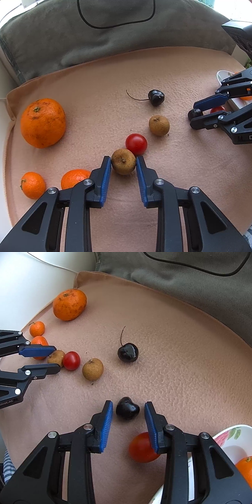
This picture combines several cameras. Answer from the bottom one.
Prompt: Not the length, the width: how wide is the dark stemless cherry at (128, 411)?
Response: Approximately 0.022 metres

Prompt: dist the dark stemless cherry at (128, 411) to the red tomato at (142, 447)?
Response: Approximately 0.039 metres

